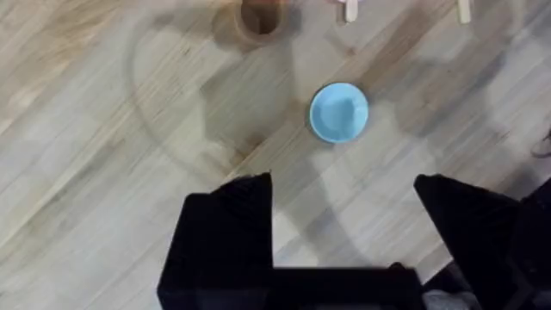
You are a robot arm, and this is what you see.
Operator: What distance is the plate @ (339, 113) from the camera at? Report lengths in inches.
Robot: 16.5 inches
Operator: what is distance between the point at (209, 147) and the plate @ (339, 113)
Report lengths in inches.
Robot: 7.1 inches
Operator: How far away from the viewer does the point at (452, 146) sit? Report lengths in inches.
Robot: 18.0 inches
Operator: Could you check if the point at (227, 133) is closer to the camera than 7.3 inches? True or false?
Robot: false
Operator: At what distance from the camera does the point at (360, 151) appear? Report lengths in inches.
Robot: 17.4 inches
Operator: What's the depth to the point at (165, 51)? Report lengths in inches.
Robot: 14.9 inches
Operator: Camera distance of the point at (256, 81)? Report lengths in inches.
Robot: 15.8 inches
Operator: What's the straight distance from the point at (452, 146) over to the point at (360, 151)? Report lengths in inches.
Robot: 5.5 inches
